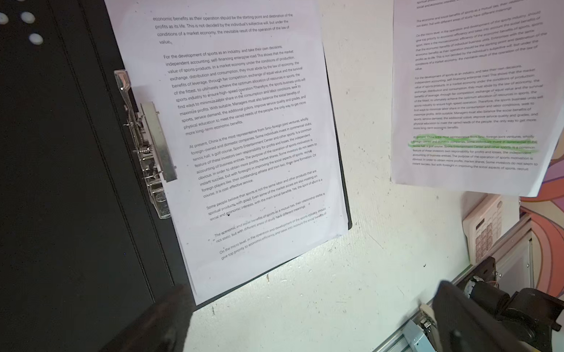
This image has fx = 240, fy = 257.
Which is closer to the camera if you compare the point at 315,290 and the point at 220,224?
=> The point at 220,224 sits closer.
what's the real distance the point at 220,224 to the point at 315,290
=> ~0.168 meters
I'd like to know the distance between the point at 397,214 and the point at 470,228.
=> ~0.196 meters
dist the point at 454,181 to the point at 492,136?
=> I get 0.075 meters.
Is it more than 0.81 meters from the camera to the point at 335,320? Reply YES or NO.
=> NO
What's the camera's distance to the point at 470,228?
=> I'd estimate 0.457 meters.
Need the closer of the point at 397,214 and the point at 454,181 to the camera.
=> The nearer one is the point at 454,181.
